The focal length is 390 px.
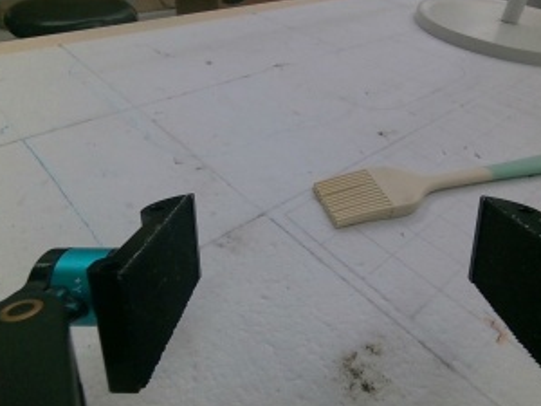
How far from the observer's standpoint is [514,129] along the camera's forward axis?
10.12 inches

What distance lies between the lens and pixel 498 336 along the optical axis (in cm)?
13.7

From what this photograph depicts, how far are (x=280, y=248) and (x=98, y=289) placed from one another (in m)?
0.10

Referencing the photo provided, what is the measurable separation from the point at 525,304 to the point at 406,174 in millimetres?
128

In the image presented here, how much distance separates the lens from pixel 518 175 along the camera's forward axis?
0.21 metres

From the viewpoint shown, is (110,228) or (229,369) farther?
(110,228)

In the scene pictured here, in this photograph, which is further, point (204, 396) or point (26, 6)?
point (26, 6)

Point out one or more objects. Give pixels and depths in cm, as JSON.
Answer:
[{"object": "brush", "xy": [421, 186], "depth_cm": 19.3}]

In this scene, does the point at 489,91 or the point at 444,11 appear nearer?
the point at 489,91

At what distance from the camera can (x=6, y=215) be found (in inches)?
6.87

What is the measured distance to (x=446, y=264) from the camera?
162 millimetres

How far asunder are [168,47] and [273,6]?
190mm

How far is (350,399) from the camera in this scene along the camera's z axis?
0.12 metres

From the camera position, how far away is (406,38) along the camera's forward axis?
0.39m

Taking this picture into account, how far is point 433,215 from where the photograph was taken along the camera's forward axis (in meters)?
0.18

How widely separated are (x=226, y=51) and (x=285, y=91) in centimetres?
8.6

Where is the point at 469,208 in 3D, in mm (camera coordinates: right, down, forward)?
(101, 3, 191)

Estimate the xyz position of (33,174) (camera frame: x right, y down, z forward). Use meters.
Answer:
(-0.115, -0.014, 0.197)
